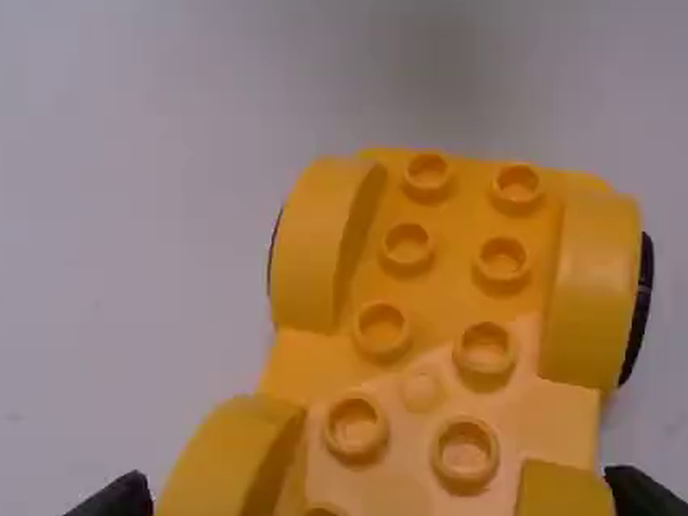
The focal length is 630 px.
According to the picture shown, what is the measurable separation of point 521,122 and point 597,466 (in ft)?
0.296

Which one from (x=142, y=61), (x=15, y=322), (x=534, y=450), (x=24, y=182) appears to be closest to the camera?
(x=534, y=450)

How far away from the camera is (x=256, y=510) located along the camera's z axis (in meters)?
0.079

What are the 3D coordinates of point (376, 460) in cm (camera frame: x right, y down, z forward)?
(0.5, 2.9, 8.7)

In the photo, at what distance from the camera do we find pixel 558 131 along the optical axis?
14.6cm

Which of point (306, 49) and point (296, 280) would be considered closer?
point (296, 280)

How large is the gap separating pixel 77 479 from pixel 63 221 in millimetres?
65

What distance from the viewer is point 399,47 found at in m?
0.171

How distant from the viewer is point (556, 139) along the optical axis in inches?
5.72

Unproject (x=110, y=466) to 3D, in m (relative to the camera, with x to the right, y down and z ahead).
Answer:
(-0.043, 0.039, 0.117)

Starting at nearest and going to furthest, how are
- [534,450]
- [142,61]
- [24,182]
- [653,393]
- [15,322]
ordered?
[534,450] < [653,393] < [15,322] < [24,182] < [142,61]

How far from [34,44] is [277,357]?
0.152m

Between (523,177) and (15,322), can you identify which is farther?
(15,322)

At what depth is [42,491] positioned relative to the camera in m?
0.117

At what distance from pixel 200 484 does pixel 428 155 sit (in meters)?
0.069

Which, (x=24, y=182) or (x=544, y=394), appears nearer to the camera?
(x=544, y=394)

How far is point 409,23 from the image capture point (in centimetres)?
17.7

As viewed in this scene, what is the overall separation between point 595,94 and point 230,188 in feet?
0.301

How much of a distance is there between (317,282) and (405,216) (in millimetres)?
22

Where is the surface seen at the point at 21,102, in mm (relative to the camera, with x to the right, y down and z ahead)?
(-91, -44, 182)

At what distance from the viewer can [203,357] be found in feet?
0.418

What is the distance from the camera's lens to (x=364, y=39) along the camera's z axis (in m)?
0.175

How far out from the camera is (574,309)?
89 mm
